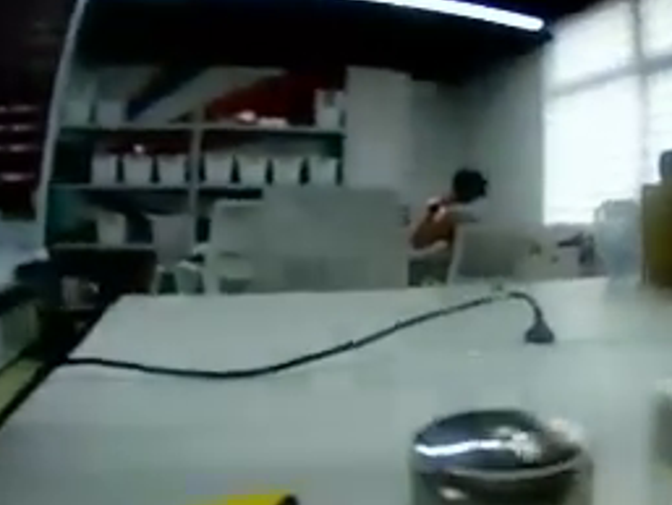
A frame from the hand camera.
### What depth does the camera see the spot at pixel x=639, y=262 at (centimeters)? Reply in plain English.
Seen from the camera, the spot at pixel x=639, y=262 lies at a depth of 115.7 centimeters.

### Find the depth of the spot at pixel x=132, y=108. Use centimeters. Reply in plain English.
Along the camera's viewing axis, the spot at pixel x=132, y=108 is 497.6 centimeters out.

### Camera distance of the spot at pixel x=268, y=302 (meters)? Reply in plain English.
The estimated depth of the spot at pixel x=268, y=302 from the camera is 1.022 meters.

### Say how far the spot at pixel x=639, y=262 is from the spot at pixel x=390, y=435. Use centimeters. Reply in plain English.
From the spot at pixel x=639, y=262 to the spot at pixel x=390, y=435 it is 106.5 centimeters.

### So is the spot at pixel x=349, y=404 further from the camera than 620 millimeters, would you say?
nope

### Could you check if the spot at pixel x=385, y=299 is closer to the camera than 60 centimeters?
nope

